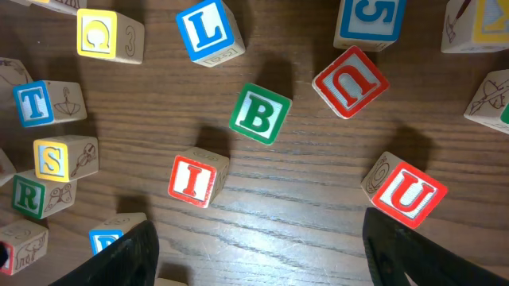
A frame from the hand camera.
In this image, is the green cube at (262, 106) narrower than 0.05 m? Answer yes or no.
Yes
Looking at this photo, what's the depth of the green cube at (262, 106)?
153 mm
